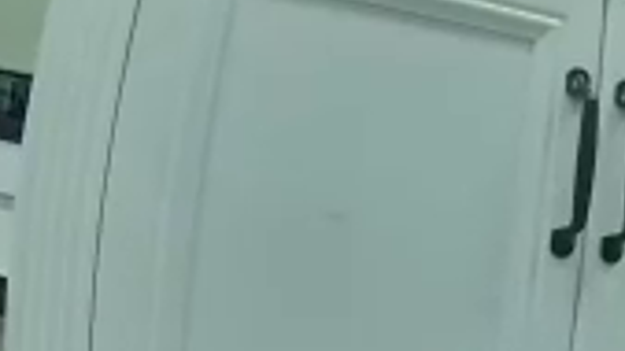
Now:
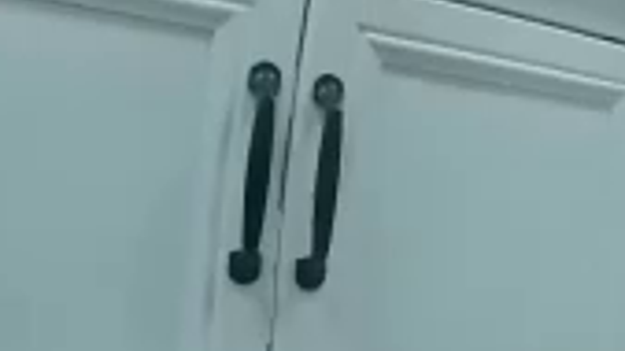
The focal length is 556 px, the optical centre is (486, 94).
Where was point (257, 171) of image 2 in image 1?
[584, 167]
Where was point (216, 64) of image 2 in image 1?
[537, 70]
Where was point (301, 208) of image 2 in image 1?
[610, 200]
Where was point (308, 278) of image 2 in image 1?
[612, 256]
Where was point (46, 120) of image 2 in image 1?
[393, 117]
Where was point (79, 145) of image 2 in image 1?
[423, 140]
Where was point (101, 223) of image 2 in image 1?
[441, 209]
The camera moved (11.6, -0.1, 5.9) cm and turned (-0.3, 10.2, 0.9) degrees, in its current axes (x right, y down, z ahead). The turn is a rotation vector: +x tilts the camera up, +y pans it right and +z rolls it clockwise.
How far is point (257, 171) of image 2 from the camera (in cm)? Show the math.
Same point in image 1: (584, 167)
Lens distortion: too large to triangulate
Estimated depth ~ 27.2 cm
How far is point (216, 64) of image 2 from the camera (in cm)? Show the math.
Same point in image 1: (537, 70)
Lens distortion: too large to triangulate
Estimated depth ~ 28.7 cm
